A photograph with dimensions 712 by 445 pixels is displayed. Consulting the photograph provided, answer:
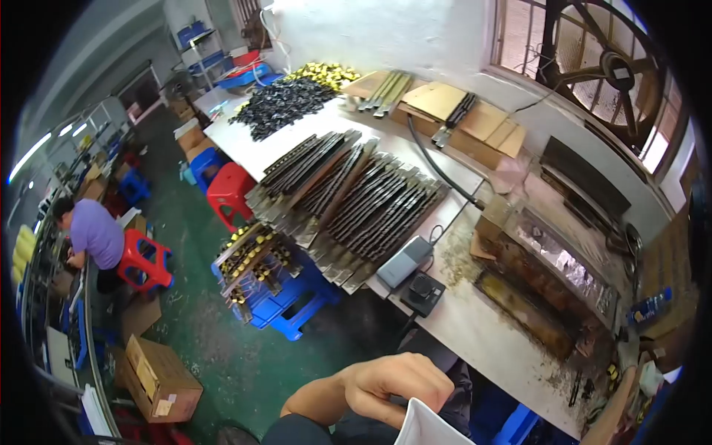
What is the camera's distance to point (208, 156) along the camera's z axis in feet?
4.997

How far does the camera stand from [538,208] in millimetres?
537

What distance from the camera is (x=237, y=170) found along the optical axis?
4.075ft

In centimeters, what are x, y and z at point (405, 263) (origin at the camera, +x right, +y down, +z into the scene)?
(9.9, 7.2, 46.1)

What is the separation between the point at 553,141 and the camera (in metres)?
0.547

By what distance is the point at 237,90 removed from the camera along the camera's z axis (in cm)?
138.1

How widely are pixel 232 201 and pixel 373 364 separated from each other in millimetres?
1307

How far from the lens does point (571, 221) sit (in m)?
0.493

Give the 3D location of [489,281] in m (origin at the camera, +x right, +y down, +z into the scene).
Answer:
(0.306, 0.120, 0.453)

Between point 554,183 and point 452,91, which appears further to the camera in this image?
point 452,91

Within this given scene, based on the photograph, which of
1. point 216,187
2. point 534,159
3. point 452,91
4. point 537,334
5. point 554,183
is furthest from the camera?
point 216,187

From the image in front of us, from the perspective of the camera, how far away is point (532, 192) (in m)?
0.572

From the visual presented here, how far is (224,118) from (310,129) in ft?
2.831

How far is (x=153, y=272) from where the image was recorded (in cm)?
129.7

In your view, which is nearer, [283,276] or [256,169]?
[256,169]

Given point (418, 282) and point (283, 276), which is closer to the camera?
point (418, 282)

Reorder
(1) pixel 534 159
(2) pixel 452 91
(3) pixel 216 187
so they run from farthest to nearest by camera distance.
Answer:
1. (3) pixel 216 187
2. (2) pixel 452 91
3. (1) pixel 534 159

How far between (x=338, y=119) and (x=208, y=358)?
1.545 metres

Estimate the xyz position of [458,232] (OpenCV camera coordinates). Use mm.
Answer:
(256, 7, 539)

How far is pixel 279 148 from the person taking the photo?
0.754 metres

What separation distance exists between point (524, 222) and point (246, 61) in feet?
7.043

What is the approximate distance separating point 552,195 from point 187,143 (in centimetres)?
288.7

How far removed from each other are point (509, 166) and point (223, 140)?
132.1cm
